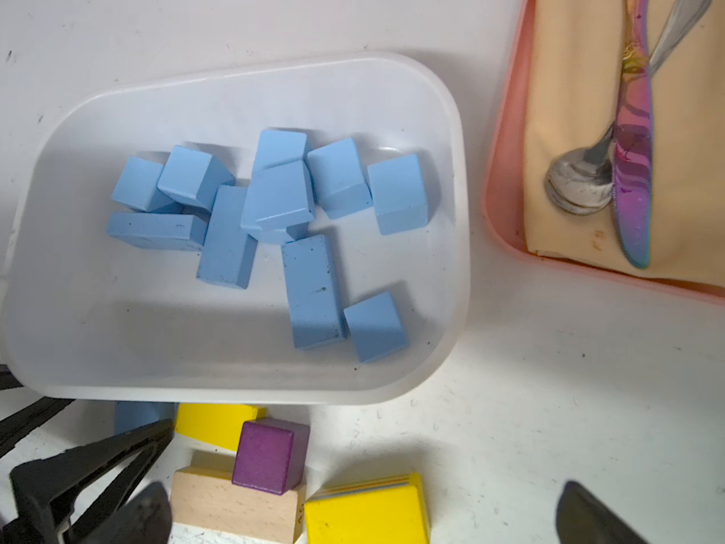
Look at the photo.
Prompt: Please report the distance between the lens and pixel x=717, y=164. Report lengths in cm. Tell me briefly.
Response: Relative to the camera, pixel x=717, y=164 sits at a depth of 20.2cm.

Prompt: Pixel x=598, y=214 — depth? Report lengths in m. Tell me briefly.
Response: Pixel x=598, y=214 sits 0.211m from the camera.

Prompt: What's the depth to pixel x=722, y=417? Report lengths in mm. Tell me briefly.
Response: The estimated depth of pixel x=722, y=417 from the camera is 191mm.

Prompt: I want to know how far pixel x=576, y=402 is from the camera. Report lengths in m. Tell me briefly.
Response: Pixel x=576, y=402 lies at roughly 0.204m from the camera.

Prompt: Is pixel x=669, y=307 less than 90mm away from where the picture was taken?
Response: No.

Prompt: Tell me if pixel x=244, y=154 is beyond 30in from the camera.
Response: No.

